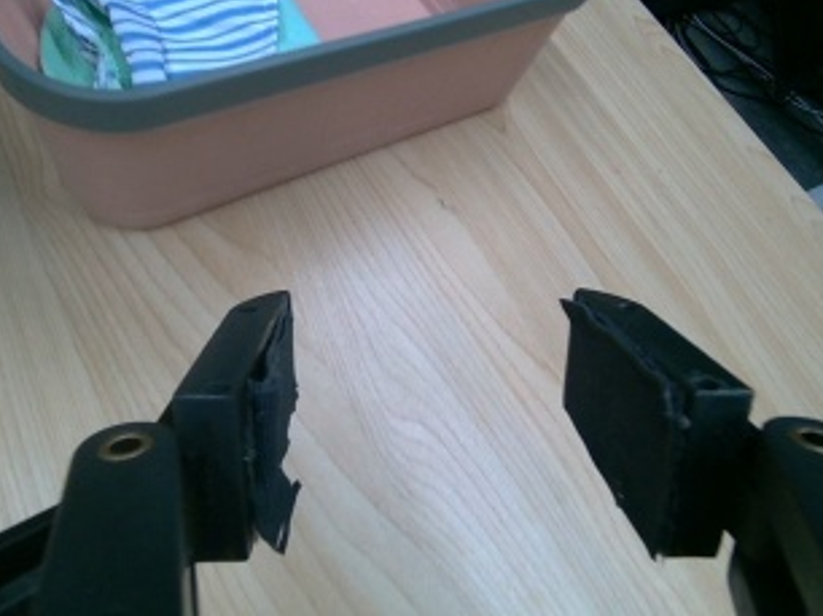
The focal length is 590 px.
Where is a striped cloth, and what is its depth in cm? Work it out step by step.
Pixel: (189, 17)
Opposite edges: (71, 28), (278, 28)
Apparent span = 278 - 71 = 207 px
Physical span: about 9.1 cm
Depth = focal length * physical span / apparent span = 590 * 9.1 / 207 = 25.9 cm
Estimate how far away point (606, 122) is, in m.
0.358
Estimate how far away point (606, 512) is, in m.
0.249
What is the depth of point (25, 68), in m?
0.170
